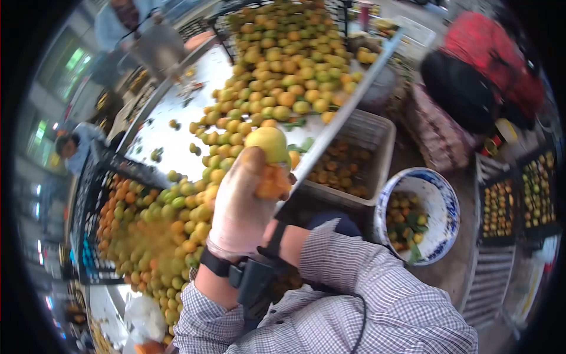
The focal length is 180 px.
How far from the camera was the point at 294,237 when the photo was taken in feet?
1.05

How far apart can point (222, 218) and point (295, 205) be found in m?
0.60

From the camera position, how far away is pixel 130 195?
47.4cm

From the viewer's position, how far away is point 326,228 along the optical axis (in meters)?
0.31

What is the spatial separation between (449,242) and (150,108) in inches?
59.16

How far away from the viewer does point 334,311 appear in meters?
0.23

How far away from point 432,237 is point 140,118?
155.4cm

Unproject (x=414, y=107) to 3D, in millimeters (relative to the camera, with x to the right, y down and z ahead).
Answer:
(566, -348, 634)

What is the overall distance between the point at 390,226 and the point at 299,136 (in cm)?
52.9

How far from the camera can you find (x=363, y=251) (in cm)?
28.3

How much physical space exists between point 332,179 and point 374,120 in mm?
333

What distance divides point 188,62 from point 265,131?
104.1cm

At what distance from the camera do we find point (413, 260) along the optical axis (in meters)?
0.41

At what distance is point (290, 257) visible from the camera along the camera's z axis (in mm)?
319

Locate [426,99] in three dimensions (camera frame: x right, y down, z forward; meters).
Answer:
(0.592, -0.366, 0.568)

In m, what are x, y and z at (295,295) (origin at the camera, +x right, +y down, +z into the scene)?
(0.012, 0.282, 0.395)

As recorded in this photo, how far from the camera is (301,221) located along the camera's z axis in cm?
77.2

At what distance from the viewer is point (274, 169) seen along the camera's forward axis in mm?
202
